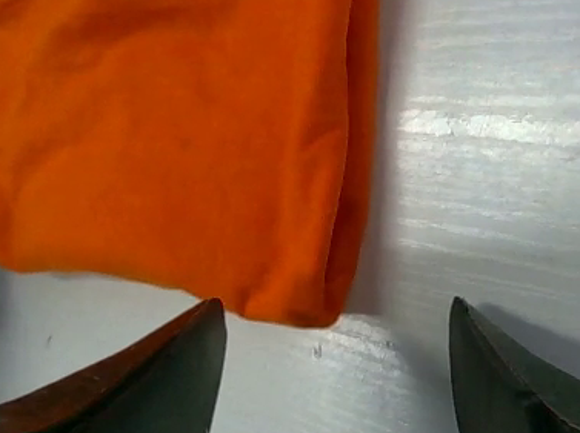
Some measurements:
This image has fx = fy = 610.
**What depth would a depth sensor at the camera report for the point at (377, 62)? Use cm. A rough figure will do.**
16cm

**What depth would a depth sensor at the camera report for the point at (553, 88)? Use cm. A rough figure will do.**
13cm

**What depth would a depth sensor at the camera report for the point at (433, 6)? Use cm. A rough figure will do.**
15cm

**What depth would a depth sensor at the camera report for the point at (548, 358)? Use cm. A rough figure will do.**
13cm

**What depth would a depth sensor at the camera report for the point at (290, 410)? Use cm. A rough figure will do.**
18cm

**What depth would a depth sensor at the camera report for the point at (463, 255)? Use cm. A rough figure will do.**
15cm

